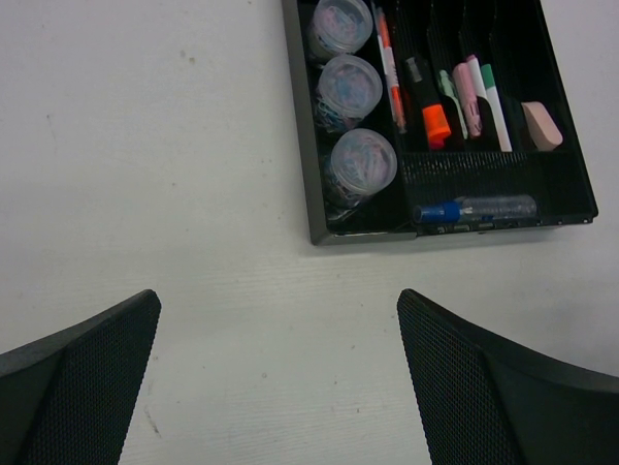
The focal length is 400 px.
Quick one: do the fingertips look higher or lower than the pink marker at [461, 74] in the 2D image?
Lower.
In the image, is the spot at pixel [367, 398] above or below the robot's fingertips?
Below.
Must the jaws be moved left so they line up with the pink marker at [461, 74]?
No.
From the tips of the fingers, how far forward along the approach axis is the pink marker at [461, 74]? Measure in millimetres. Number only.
357
